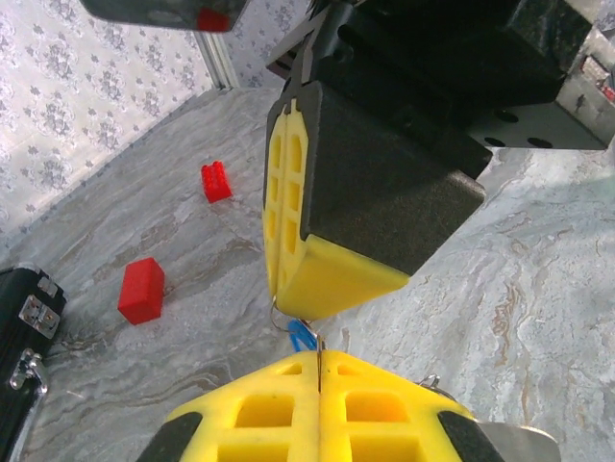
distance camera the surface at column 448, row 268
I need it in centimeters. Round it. around 34 cm
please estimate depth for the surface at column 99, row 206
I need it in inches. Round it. around 22 in
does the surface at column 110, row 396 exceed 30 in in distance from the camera no
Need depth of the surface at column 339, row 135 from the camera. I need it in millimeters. around 90 mm
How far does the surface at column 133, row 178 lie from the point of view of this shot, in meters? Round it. around 0.59 m
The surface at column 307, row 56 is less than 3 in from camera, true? no
